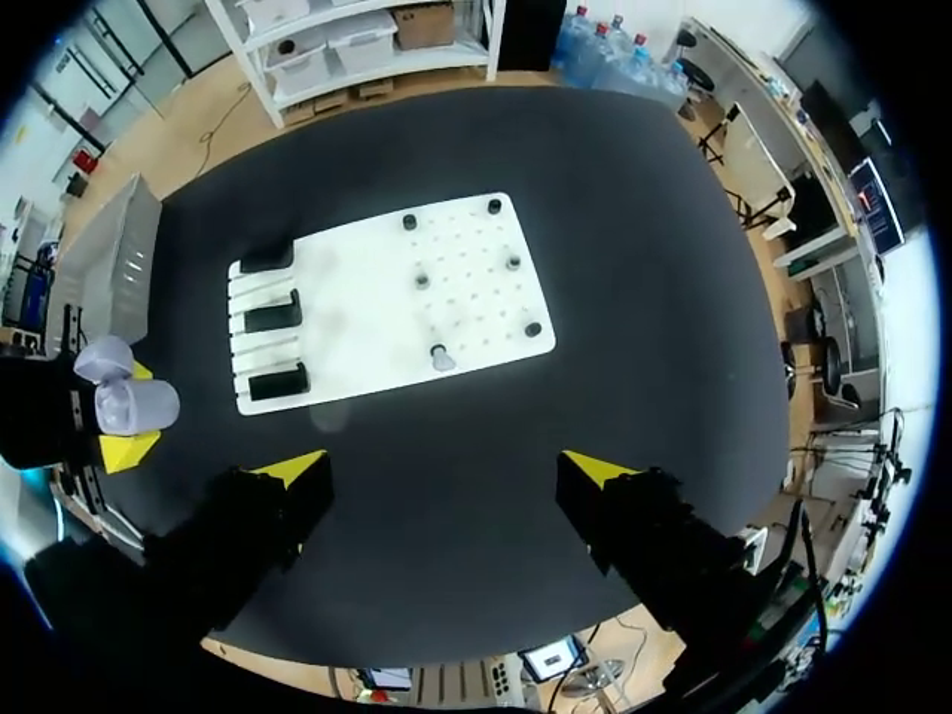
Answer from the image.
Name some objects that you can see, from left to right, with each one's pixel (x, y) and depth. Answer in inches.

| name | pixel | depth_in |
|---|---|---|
| grey peg | [442, 362] | 8.9 |
| white pegboard | [446, 289] | 10.4 |

